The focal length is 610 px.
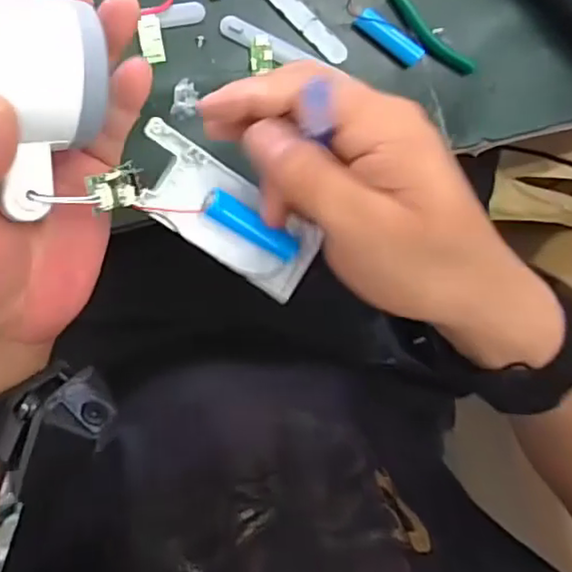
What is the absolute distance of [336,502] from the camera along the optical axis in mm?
331

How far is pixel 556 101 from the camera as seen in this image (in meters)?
0.436

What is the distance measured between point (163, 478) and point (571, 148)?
71.5cm

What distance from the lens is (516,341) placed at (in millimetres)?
278

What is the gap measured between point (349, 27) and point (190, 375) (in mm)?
276

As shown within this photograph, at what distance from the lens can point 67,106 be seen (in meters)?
0.201

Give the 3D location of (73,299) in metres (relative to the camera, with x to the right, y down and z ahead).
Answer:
(-0.092, 0.005, 0.259)

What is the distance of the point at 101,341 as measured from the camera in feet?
1.563

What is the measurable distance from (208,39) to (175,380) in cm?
24.8

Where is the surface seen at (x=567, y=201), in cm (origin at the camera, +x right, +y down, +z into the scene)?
(33.4, -11.3, 79.3)

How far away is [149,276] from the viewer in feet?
1.605

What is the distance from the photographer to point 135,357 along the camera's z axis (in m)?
0.488

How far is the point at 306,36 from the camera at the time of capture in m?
0.392

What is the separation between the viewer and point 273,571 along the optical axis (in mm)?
286

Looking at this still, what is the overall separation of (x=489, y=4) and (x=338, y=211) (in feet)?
0.873

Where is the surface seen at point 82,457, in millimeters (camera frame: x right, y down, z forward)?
(-123, 97, 379)
